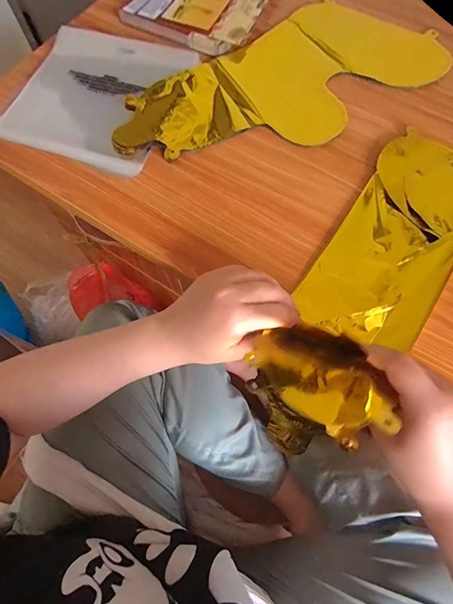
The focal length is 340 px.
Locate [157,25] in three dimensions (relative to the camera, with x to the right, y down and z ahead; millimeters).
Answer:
(-98, -386, 502)

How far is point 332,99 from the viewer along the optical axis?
44.1 centimetres

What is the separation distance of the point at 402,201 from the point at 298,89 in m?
0.200

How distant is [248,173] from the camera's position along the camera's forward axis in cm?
40.8

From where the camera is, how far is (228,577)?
334 millimetres

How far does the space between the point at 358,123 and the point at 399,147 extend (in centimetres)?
6.0

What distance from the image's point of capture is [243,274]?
1.000 feet

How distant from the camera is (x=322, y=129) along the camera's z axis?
0.424 m

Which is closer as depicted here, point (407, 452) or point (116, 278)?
point (407, 452)

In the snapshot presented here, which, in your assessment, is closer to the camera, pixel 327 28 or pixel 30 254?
pixel 327 28

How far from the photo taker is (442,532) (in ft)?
0.787

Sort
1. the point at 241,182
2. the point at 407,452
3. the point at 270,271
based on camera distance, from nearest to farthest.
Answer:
the point at 407,452, the point at 270,271, the point at 241,182

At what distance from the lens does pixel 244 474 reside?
1.597 ft

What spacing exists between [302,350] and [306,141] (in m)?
0.280

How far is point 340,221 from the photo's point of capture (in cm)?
37.5

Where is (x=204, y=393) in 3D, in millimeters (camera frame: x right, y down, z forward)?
(-31, 134, 479)

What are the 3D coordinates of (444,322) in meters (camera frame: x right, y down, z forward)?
(0.216, 0.021, 0.332)

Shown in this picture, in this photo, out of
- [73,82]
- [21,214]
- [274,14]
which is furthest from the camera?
[21,214]

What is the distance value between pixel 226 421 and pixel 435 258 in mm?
334

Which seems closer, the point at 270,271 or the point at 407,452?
the point at 407,452

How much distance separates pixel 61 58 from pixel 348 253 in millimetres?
457

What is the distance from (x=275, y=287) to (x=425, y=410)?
0.149 m

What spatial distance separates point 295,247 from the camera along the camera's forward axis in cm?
36.6
